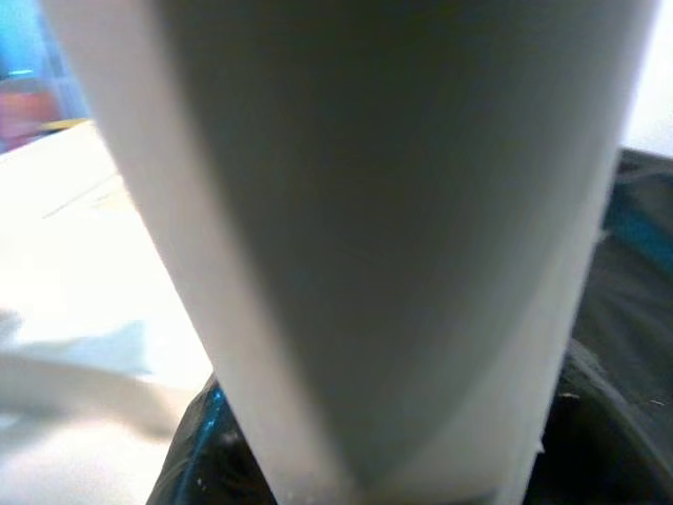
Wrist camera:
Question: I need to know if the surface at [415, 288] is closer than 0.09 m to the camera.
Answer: Yes

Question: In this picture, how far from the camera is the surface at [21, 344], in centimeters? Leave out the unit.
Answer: 17

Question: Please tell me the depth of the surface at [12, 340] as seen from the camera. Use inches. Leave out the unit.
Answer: 7

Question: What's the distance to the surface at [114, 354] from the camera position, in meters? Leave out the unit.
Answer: 0.17

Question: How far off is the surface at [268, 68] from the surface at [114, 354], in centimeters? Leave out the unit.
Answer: 17

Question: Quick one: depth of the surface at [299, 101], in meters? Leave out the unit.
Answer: 0.04

